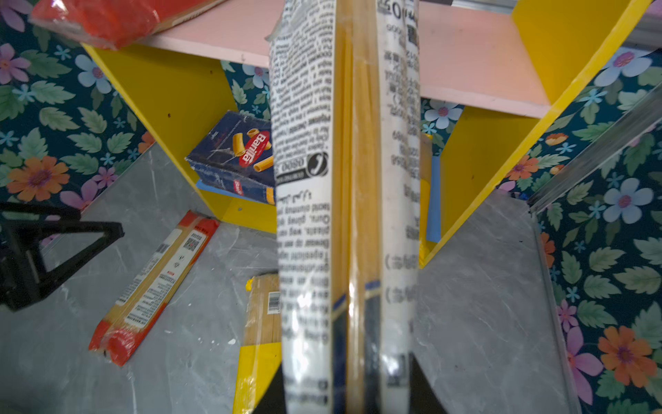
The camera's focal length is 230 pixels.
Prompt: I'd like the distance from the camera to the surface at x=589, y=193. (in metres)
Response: Around 0.539 metres.

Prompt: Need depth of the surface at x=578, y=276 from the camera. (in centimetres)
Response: Looks like 52.3 centimetres.

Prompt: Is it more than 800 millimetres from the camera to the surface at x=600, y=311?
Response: nope

